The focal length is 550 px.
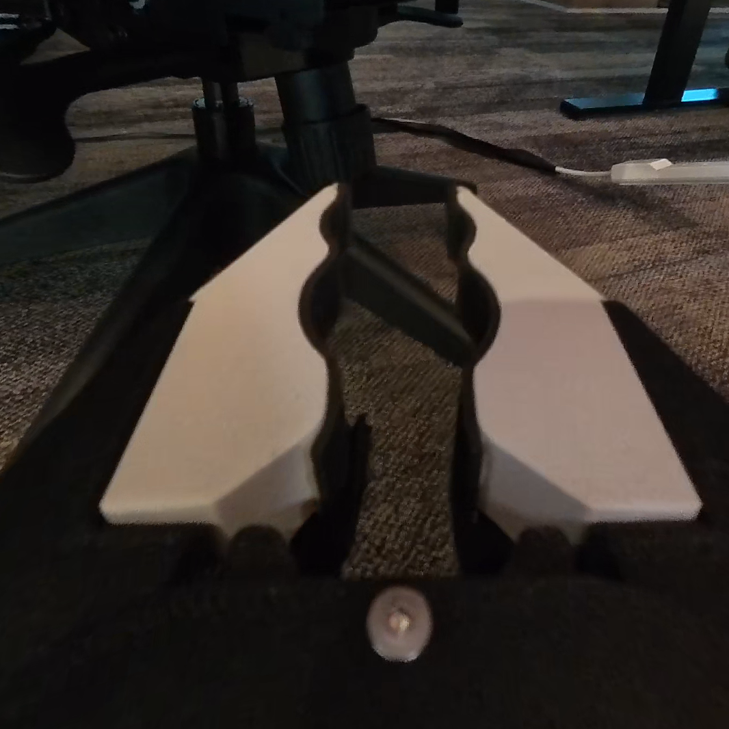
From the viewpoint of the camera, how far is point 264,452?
0.244ft

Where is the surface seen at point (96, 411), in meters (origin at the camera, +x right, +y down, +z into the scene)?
(-0.036, 0.005, 0.081)

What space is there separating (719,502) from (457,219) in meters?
0.075

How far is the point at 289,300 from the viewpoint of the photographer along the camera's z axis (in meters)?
0.095

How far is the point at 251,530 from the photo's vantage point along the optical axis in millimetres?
68

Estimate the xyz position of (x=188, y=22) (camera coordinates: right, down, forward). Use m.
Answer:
(-0.105, -0.202, 0.298)

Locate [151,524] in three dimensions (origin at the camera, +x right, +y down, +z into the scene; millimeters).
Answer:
(-24, 17, 69)

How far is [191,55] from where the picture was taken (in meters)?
0.326

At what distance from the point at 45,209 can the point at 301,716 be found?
550mm

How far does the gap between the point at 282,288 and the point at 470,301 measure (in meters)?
0.036

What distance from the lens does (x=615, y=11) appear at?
2.519m

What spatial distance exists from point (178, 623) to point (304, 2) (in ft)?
0.917

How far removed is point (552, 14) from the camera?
239.7 centimetres

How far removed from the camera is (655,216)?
0.834 metres

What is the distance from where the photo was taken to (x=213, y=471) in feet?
0.239

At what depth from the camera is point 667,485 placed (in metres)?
0.068
